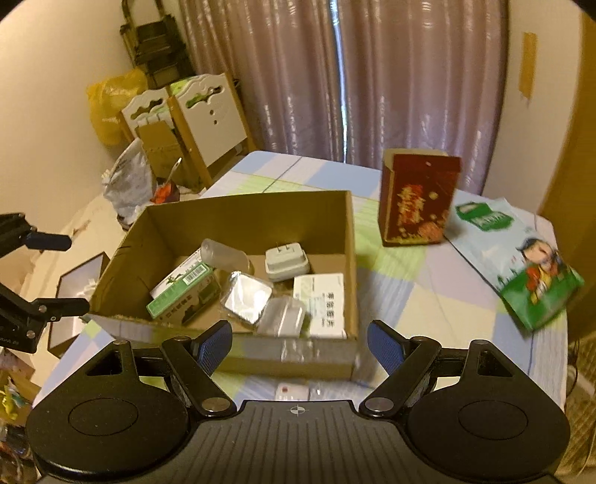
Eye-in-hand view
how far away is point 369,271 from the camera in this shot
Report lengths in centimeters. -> About 41.7 centimeters.
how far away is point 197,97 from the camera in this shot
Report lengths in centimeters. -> About 99.1 centimeters.
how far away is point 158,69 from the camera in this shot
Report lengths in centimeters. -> About 133.5 centimeters.
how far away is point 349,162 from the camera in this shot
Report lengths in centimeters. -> About 155.1 centimeters.
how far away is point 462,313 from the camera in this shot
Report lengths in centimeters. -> About 34.2 centimeters.
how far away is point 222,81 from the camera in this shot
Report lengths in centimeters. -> About 107.4 centimeters.
